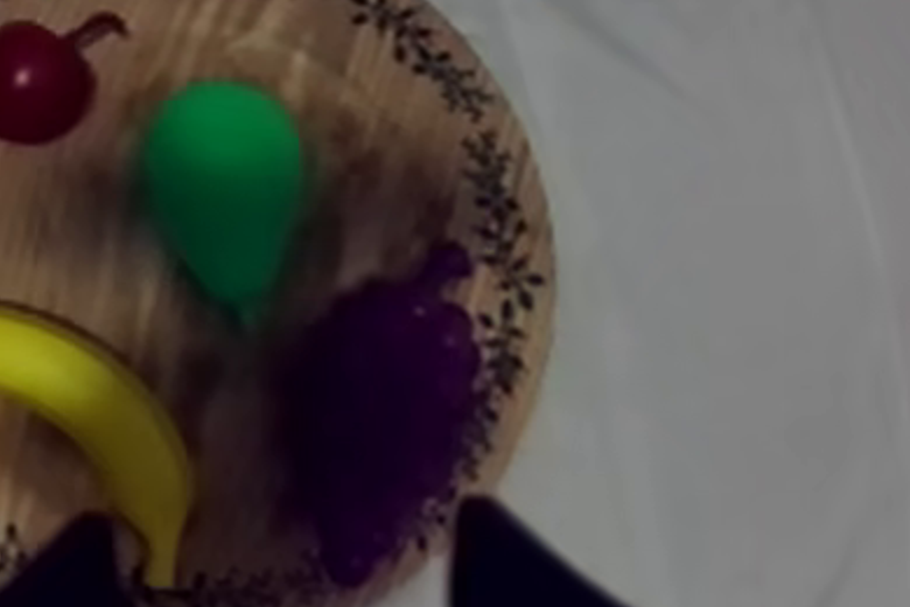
Measure the width of the green toy pear at 222,180 from the image.
[A] 64 mm [B] 176 mm [C] 106 mm
=> A
What distance separates the green toy pear at 222,180 from the camera?
[A] 318 mm [B] 486 mm [C] 209 mm
=> A
